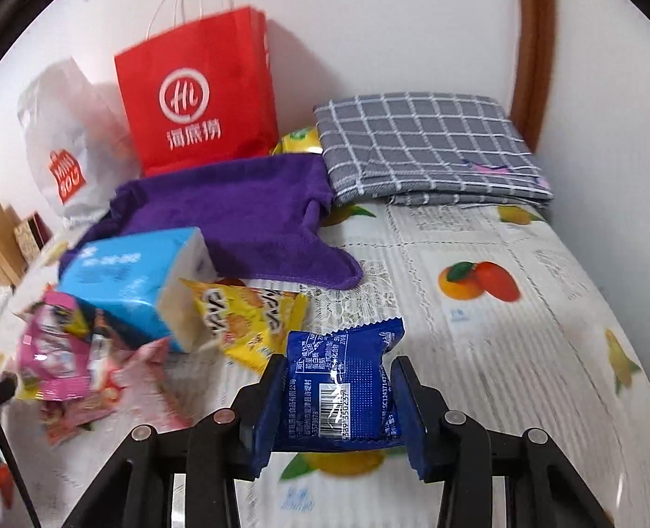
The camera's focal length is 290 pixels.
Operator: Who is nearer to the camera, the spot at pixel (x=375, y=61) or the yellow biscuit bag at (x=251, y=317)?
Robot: That's the yellow biscuit bag at (x=251, y=317).
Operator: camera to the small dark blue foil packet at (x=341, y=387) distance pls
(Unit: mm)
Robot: Roughly 97 millimetres from the viewpoint.
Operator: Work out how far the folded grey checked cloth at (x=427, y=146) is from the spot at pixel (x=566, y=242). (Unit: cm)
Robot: Around 30.9 centimetres.
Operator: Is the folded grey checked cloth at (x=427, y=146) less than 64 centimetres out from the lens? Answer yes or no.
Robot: Yes
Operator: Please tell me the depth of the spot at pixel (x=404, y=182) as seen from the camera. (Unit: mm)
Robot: That's 294 millimetres.
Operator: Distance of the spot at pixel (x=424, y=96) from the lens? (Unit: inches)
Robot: The spot at pixel (x=424, y=96) sits about 16.1 inches away.
